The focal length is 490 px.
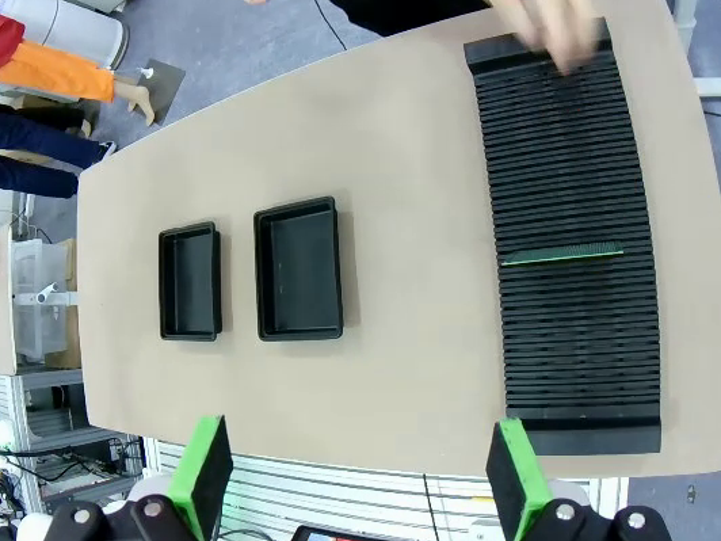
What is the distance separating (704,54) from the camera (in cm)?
111.6

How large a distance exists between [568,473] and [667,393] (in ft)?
0.487

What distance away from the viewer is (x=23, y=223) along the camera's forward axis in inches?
115.17

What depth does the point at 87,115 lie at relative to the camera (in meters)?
2.577

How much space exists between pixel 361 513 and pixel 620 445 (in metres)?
0.499

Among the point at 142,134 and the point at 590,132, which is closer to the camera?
the point at 590,132

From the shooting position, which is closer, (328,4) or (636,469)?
(636,469)

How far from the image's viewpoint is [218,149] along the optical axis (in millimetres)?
786

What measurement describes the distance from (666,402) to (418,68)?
1.706 ft

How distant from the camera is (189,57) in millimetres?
2121

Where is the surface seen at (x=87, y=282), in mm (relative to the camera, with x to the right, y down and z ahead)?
(-614, 21, 972)

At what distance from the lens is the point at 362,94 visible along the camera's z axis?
2.156ft

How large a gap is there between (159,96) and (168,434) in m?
1.943

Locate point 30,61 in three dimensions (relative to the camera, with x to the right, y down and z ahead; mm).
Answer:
(-1451, -950, 1654)

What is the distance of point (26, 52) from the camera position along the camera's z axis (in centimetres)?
162.8

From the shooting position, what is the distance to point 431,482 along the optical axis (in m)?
0.710

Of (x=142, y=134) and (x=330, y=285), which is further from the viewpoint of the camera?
(x=142, y=134)

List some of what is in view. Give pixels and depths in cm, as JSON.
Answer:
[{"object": "trays", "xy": [190, 279], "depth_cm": 80.1}, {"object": "rack", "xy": [576, 350], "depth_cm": 48.7}]
